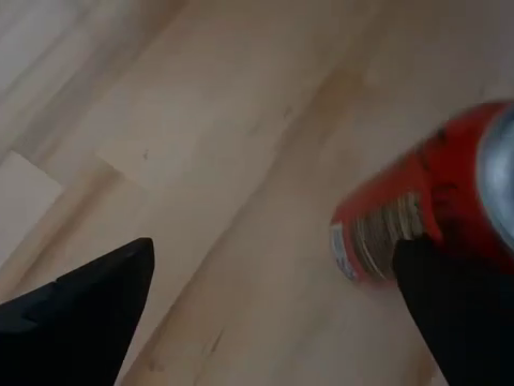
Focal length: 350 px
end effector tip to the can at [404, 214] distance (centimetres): 4
